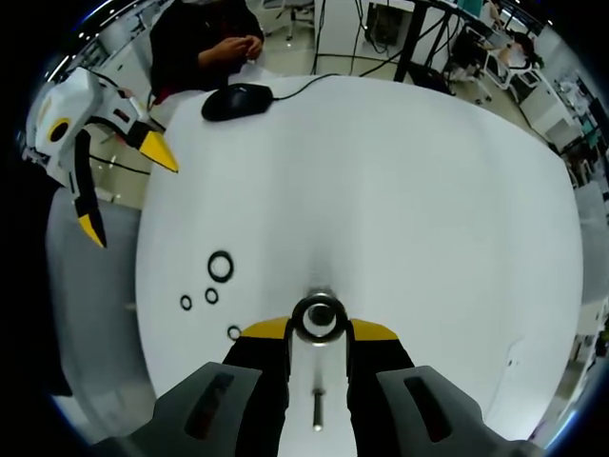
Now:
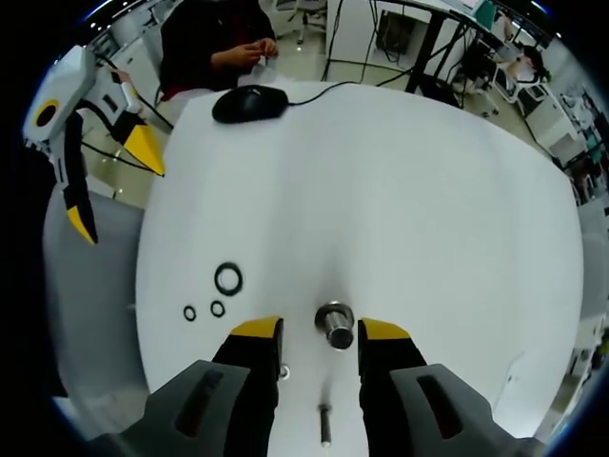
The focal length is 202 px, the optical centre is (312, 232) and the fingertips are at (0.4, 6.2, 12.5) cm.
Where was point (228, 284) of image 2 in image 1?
[221, 271]
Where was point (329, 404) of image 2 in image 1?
[323, 388]
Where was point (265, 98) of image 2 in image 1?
[251, 95]
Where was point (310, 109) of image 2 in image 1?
[297, 103]
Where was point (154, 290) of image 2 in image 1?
[153, 284]
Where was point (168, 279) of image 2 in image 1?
[166, 271]
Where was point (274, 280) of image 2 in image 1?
[264, 268]
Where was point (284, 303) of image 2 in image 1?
[276, 292]
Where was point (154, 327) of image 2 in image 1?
[154, 320]
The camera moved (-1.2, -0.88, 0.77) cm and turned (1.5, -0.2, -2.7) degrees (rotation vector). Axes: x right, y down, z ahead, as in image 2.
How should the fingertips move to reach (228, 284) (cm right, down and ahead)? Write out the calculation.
Match in image 1: (221, 271)
Lens distortion: too large to triangulate
Estimated depth ≈ 19.3 cm
Right of the camera ≈ -8.7 cm
Down from the camera ≈ 5.4 cm
From the fingertips = (right, down, depth) - fingertips = (-8.7, 5.4, 19.3) - (0.4, 6.2, 12.5) = (-9.1, -0.8, 6.8) cm
Is that point where the fingertips would close? no
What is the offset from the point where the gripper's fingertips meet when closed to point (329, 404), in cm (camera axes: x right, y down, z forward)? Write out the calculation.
Match in image 1: (323, 388)
Lens distortion: too large to triangulate
Estimated depth ≈ 16.1 cm
Right of the camera ≈ 1.9 cm
Down from the camera ≈ 18.7 cm
From the fingertips = (right, down, depth) - fingertips = (1.9, 18.7, 16.1) - (0.4, 6.2, 12.5) = (1.5, 12.5, 3.6) cm
Is that point where the fingertips would close? no
